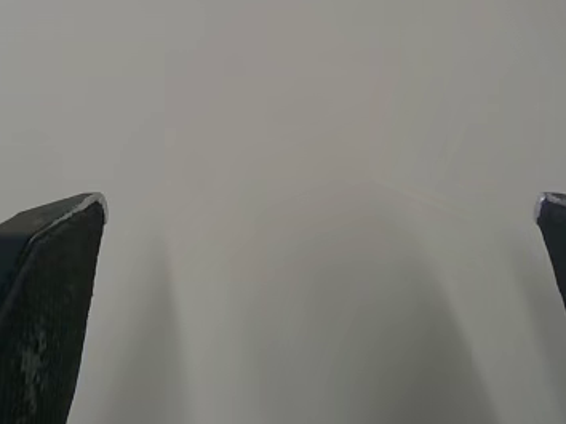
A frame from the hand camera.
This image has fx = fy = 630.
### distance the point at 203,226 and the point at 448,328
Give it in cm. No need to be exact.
6

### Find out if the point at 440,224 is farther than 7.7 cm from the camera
Yes.

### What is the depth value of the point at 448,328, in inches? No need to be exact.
5

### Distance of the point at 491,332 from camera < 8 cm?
No.

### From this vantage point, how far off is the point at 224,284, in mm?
134

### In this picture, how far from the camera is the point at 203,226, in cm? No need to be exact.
14

